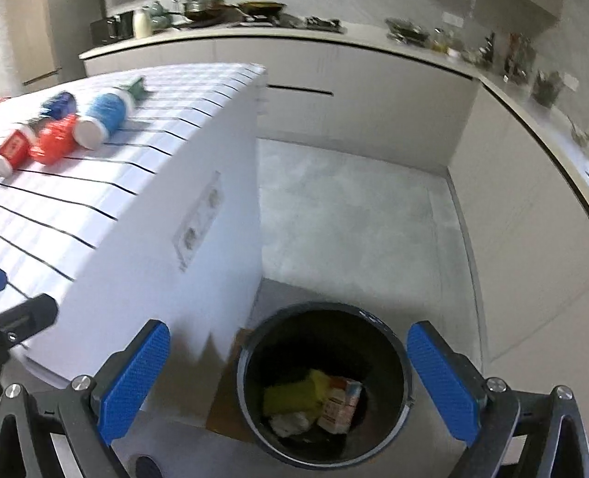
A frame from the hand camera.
What depth would a depth sensor at the camera report for the carton at [340, 406]? Use a full sentence. Answer: The depth of the carton at [340, 406] is 45.3 centimeters.
What is the distance between the camera and the trash bin at [394, 425]? Use a full sentence. Answer: The trash bin at [394, 425] appears at a camera distance of 28.7 centimeters.
In terms of distance from the camera, does the yellow packet at [289, 397] exceed the table at [67, 217]? Return a boolean. Answer: True
Can you measure the surface at [147, 222] to the table at [67, 217]? Use a full sentence. Answer: The direct distance between the surface at [147, 222] and the table at [67, 217] works out to 10.1 centimeters.
Measured from the camera, is the surface at [285, 238] farther than the surface at [146, 276]? Return a boolean. Answer: True
Kindly provide the distance between the yellow packet at [289, 397] and the trash bin at [394, 425]. Use a full sentence. Answer: distance from the yellow packet at [289, 397] to the trash bin at [394, 425] is roughly 24.5 centimeters
What's the depth of the surface at [291, 144] in this frame? Use a full sentence. Answer: The surface at [291, 144] lies at roughly 189.1 centimeters from the camera.
Looking at this photo, what's the depth of the surface at [147, 222]? Use a full sentence. Answer: Along the camera's viewing axis, the surface at [147, 222] is 30.8 centimeters out.
